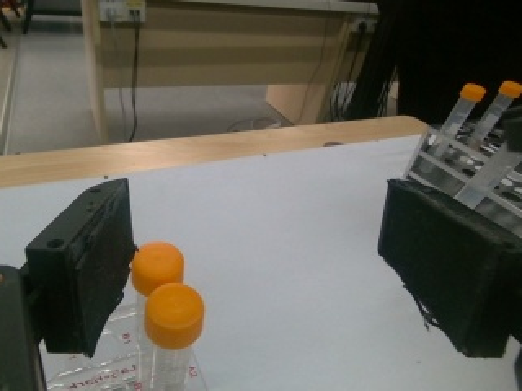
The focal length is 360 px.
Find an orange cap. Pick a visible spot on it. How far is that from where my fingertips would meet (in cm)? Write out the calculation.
Where the fingertips would meet: at (251, 201), depth ≈ 11.2 cm
Orange cap: at (173, 323), depth ≈ 11.7 cm
Ahead = object depth - fingertip depth = 11.7 - 11.2 = 0.5 cm
Right of the fingertips ≈ -2.5 cm
Down from the fingertips ≈ 4.0 cm
Distance = √(ahead² + right² + down²) = √(0.5² + (-2.5)² + 4.0²) = 4.7 cm
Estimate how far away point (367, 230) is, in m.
0.360
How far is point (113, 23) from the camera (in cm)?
133.7
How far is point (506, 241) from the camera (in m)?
0.066
